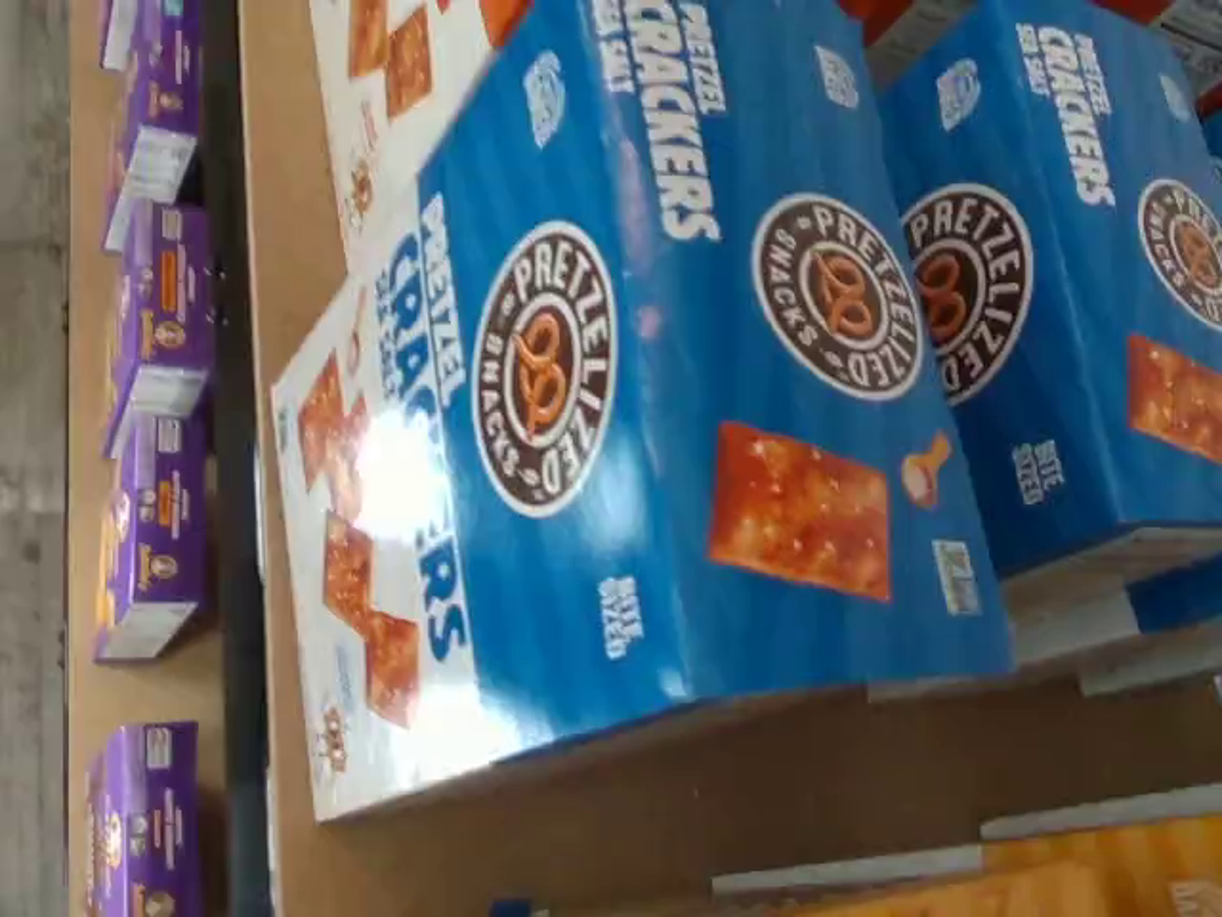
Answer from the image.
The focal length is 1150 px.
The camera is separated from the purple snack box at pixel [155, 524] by seventy-nine centimetres.
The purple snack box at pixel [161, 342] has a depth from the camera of eighty-four centimetres.
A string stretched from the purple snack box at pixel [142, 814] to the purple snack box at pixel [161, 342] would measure thirty-three centimetres.
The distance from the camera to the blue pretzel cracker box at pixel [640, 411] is nineteen centimetres.
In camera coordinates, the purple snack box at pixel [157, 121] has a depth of ninety-one centimetres.
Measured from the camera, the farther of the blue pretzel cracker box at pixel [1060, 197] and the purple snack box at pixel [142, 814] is the purple snack box.
